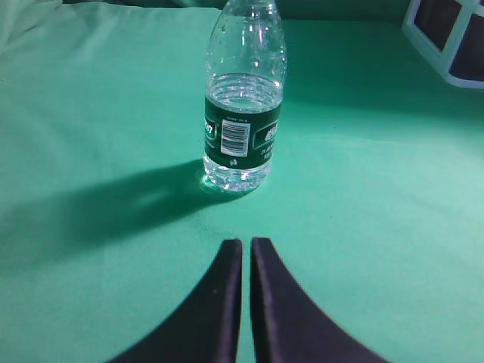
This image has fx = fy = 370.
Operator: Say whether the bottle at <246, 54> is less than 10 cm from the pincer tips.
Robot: no
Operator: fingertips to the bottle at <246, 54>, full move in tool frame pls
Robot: left 0.1 cm, up 5.5 cm, forward 15.5 cm
